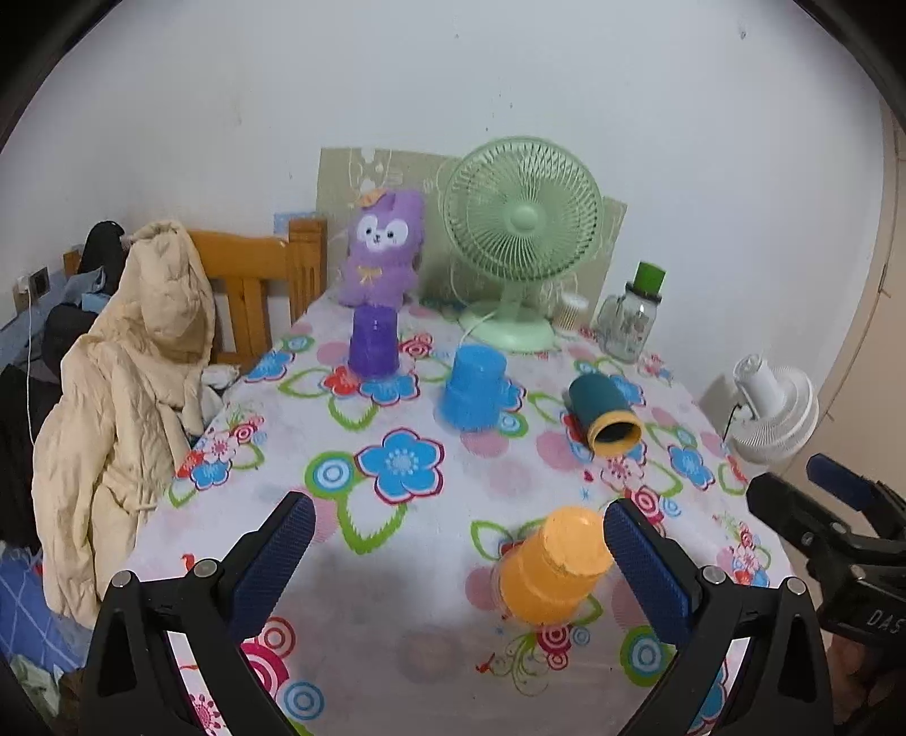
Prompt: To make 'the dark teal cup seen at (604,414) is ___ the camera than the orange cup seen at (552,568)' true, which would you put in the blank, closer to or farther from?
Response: farther from

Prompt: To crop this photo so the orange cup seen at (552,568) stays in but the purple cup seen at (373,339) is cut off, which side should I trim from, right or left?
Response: left

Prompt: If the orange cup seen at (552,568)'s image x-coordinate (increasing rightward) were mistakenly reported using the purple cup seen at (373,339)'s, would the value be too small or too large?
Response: too small

